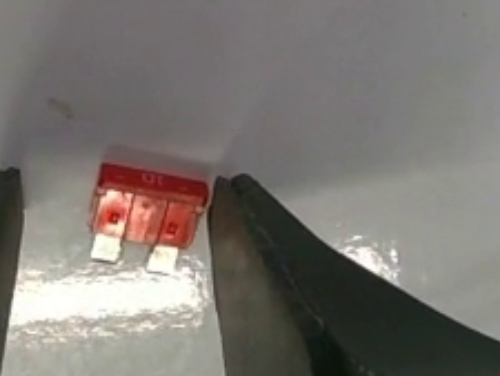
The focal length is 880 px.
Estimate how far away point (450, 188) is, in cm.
15.2
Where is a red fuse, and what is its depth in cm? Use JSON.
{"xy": [147, 208], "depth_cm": 15.1}
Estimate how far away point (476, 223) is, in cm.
15.5
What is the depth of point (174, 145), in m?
0.15
